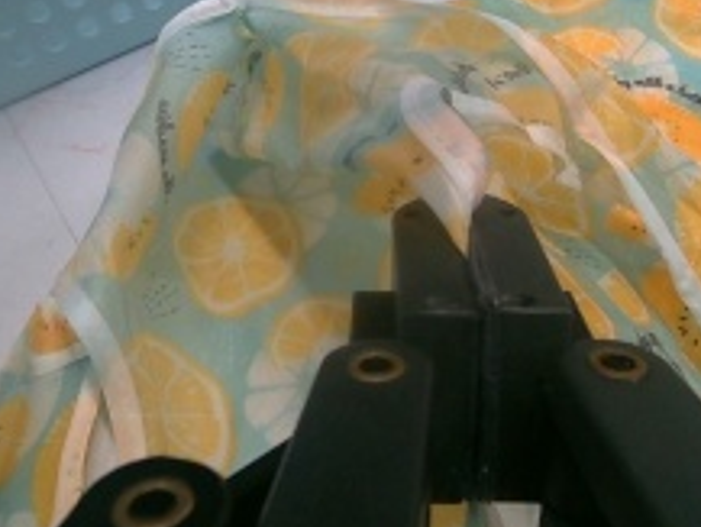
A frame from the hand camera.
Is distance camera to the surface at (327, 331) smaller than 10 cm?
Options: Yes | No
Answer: No
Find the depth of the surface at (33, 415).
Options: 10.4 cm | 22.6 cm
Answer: 22.6 cm
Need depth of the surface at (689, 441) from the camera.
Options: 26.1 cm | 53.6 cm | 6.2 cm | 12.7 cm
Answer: 6.2 cm
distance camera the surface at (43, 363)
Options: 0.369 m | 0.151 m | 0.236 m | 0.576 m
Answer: 0.236 m
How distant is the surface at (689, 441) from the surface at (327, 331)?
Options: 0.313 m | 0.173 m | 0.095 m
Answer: 0.173 m
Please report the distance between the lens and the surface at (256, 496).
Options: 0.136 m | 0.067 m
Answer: 0.067 m
